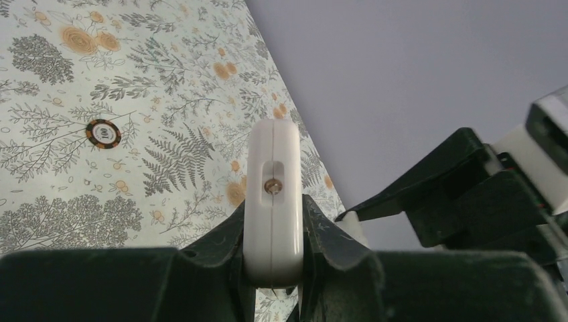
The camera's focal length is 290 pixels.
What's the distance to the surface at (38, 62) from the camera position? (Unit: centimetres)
32.9
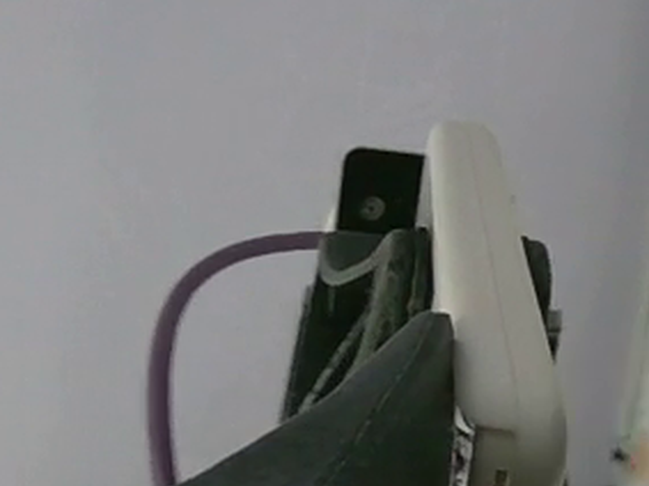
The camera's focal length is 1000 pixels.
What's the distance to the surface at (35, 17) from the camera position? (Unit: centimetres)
68.2
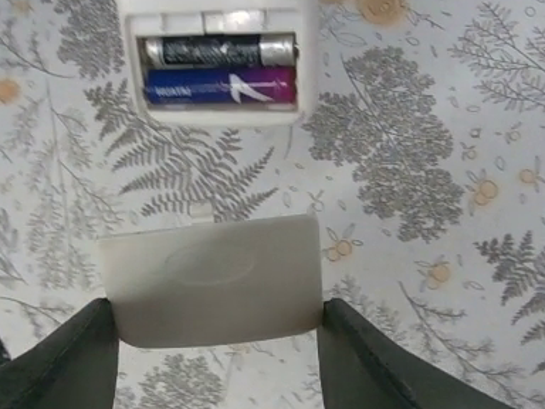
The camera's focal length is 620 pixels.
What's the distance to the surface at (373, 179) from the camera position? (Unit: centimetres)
40.2
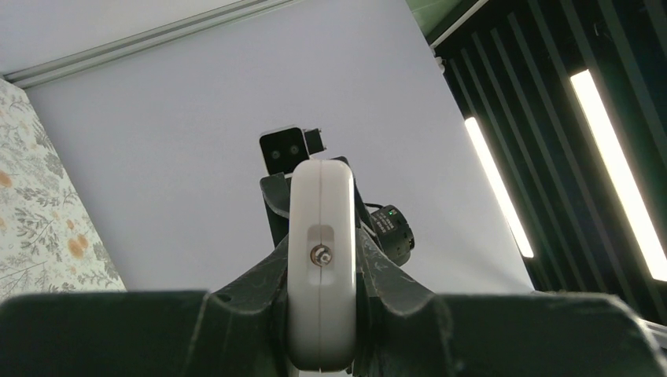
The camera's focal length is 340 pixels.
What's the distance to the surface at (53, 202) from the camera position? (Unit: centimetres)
60.9
